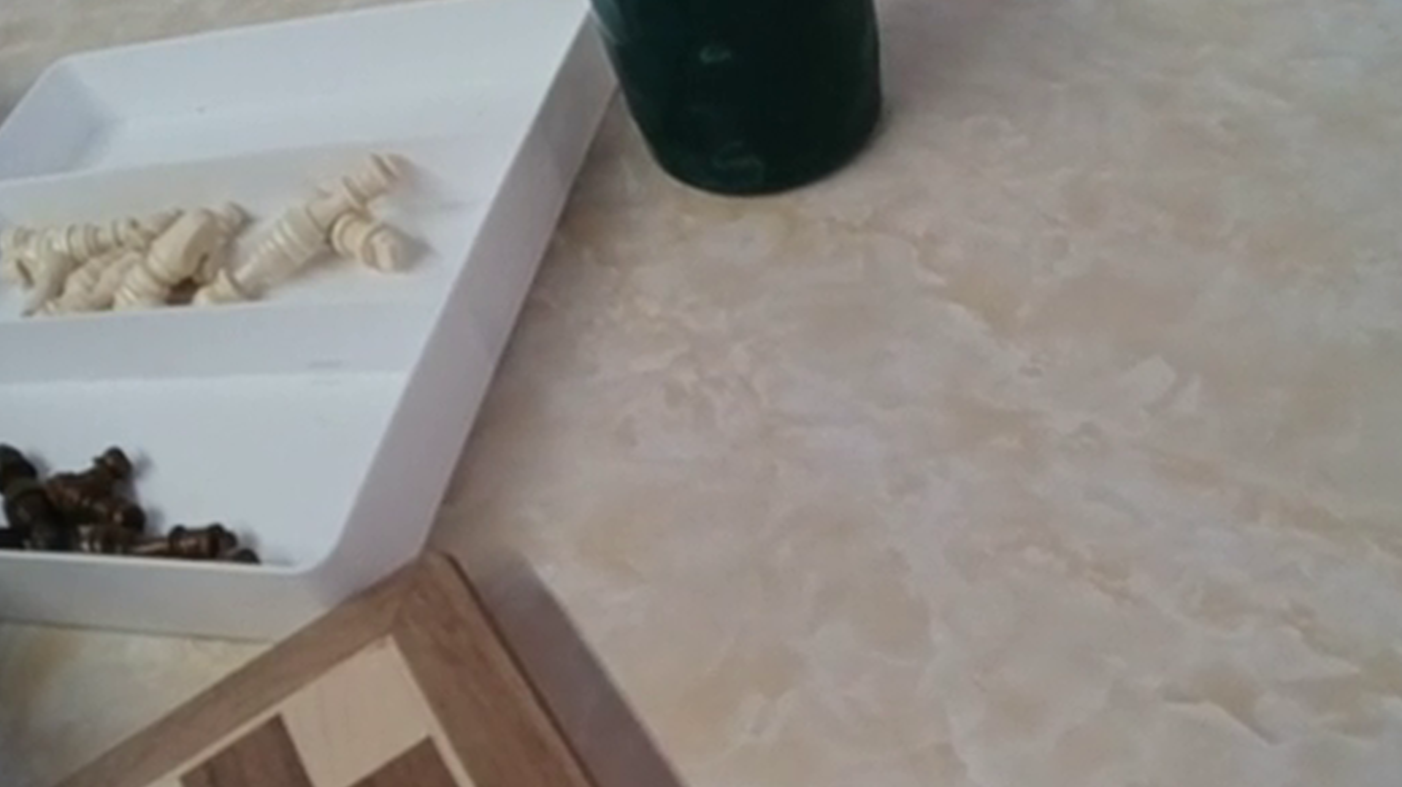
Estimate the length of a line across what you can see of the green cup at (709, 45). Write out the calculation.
Physical size ≈ 8.5 cm
Opposite edges: (607, 45), (878, 45)
Size in pixels = 878 − 607 = 271 px
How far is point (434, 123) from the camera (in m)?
0.509
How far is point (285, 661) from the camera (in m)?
0.336
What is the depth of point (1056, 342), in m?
0.378
